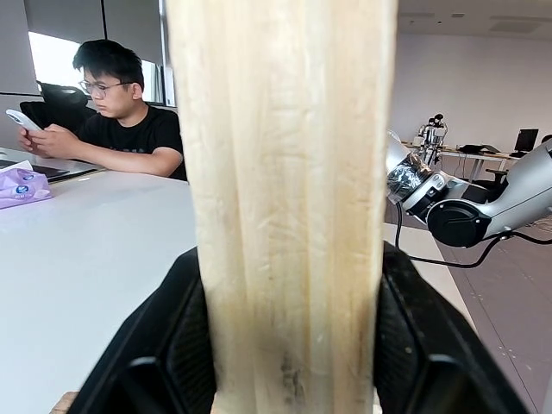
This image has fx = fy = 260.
1. How far into the scene is the white table at (x=78, y=260), counting from the camera, in centimeters?
about 41cm
2. In terms of depth, which comes first from the camera: pixel (x=293, y=398) or the purple packet at (x=19, y=186)?
pixel (x=293, y=398)
3. From the camera, how far is pixel (x=291, y=154), in centimeters?
about 6cm
4. Find which of pixel (x=522, y=191) and pixel (x=95, y=294) lies farther from the camera.
pixel (x=95, y=294)
5. How far is pixel (x=109, y=161) from where the picture was taken, in centimeters?
about 91cm
6. Check whether the distance from the camera to pixel (x=159, y=293) exceeds 12cm.
no
7. How far apart, point to point, are the white table at (x=78, y=260) and the purple packet at (x=19, y=186), in centimeters?
about 36cm
8. At what distance from the camera does pixel (x=111, y=135) appear, in centimeters?
about 106cm
